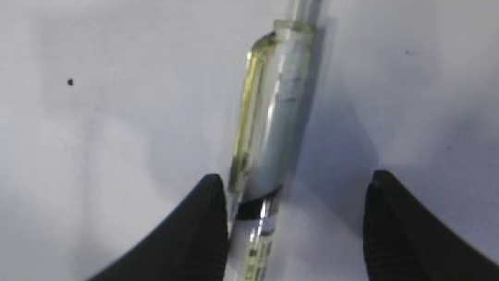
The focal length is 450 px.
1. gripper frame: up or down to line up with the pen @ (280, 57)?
Up.
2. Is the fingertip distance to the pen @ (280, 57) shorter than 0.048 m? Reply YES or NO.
YES.
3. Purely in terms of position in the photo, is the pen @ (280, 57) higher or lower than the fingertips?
Higher.
